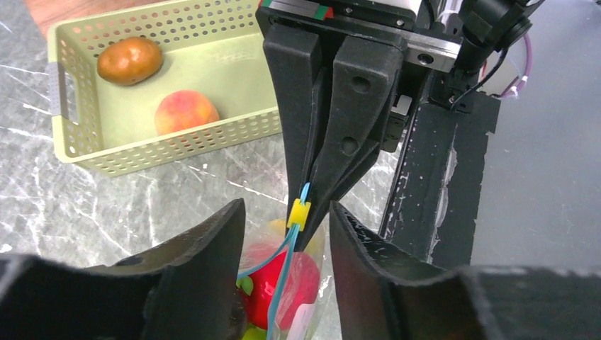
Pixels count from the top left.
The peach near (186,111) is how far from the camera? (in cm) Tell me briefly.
Estimated at 37.8 cm.
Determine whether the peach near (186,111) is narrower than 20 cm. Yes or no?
Yes.
